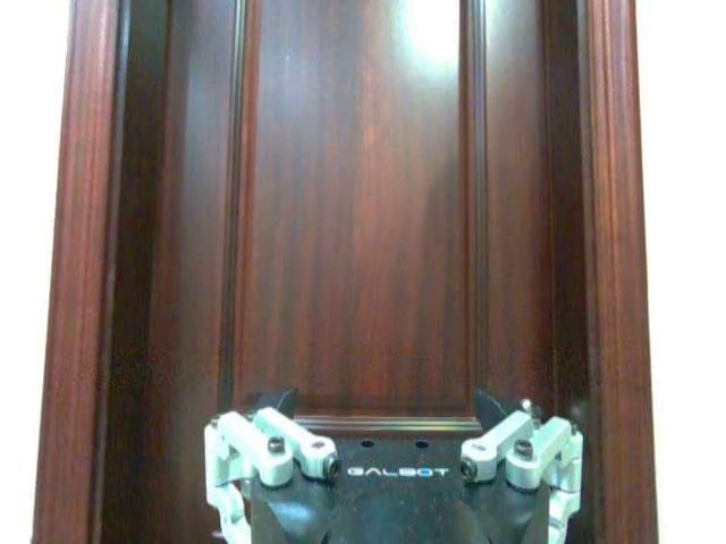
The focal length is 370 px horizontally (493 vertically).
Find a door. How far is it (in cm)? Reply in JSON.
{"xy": [352, 227], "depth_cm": 62.2}
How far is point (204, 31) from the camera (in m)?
0.65
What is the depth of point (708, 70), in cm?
55.6
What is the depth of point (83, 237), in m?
0.51
